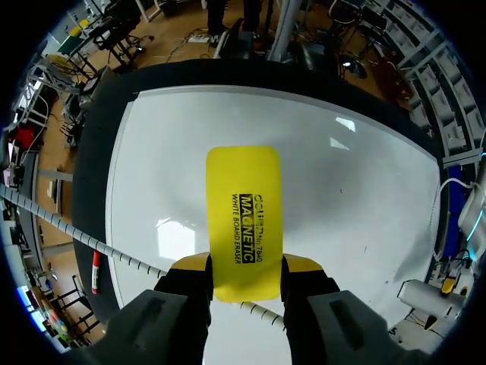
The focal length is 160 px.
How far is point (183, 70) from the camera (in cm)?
22.5
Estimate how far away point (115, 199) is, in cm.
20.0
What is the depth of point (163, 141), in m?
0.209
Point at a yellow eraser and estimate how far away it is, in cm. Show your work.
Pixel: (244, 184)
Opposite edges: (208, 225), (282, 222)
Span in pixels = √((282 - 208)² + (225 - 222)²) = 74 px
True span ≈ 4.4 cm
Depth = focal length × true span / span in pixels = 160 × 4.4 / 74 = 9.5 cm
